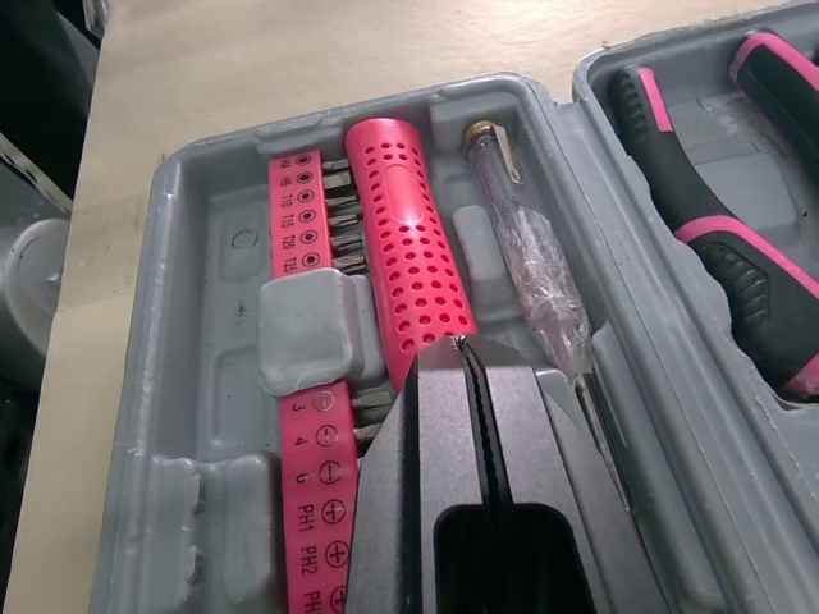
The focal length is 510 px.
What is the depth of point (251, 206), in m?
0.155
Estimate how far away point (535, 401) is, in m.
0.074
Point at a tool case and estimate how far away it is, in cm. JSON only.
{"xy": [709, 457], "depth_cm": 9.4}
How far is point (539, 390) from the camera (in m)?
0.077
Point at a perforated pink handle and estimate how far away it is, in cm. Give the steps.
Location: (422, 306)
Edge pixels: (369, 257), (447, 241)
Apparent span = sqrt((447 - 369)^2 + (257 - 241)^2) = 80 px
True span ≈ 2.0 cm
Distance from the camera = focal length * true span / apparent span = 510 * 2.0 / 80 = 12.8 cm
